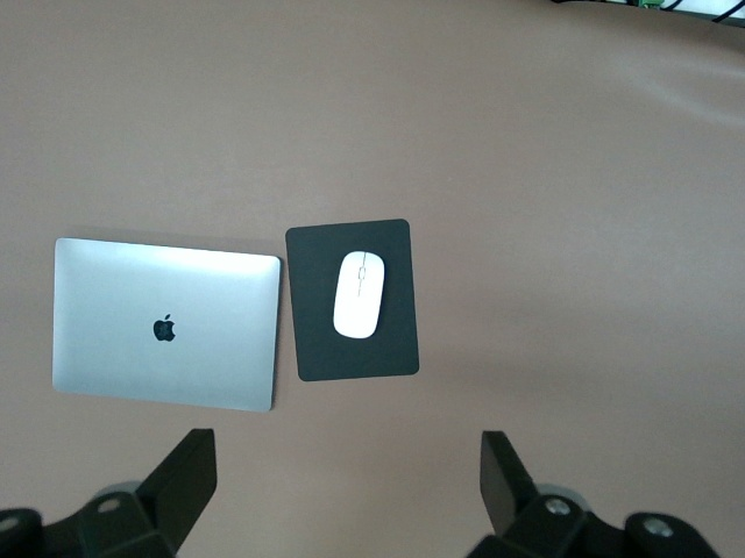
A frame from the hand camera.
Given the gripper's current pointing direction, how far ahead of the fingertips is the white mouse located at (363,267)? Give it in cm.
42.5
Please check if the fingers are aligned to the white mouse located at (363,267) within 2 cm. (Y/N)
N
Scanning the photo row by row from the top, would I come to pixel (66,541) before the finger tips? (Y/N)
N
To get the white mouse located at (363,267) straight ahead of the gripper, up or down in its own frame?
up
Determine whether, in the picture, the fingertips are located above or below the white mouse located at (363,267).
below
